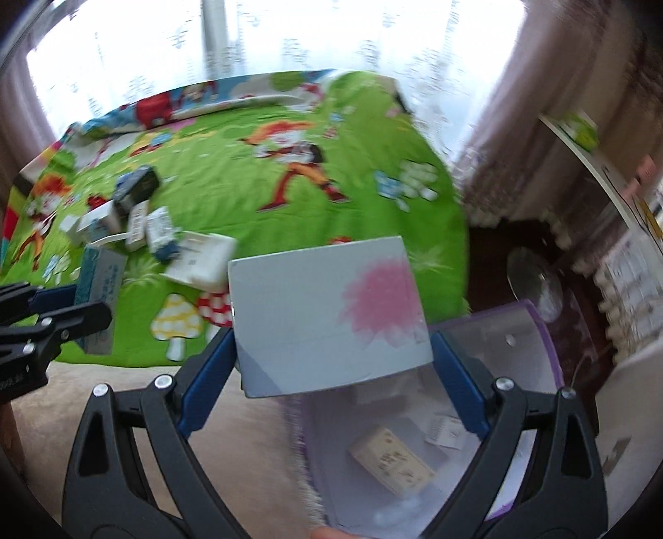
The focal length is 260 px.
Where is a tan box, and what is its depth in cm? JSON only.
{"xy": [392, 460], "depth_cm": 20.9}
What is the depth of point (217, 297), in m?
0.245
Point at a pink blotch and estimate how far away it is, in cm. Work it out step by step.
Pixel: (384, 301)
Edges: (368, 266), (386, 341)
Size in pixels = sqrt((386 - 368)^2 + (341 - 266)^2) = 77 px
True size ≈ 3.6 cm
Depth = focal length * true size / size in pixels = 260 * 3.6 / 77 = 12.2 cm
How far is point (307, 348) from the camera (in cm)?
10.5
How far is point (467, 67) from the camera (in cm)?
56.2
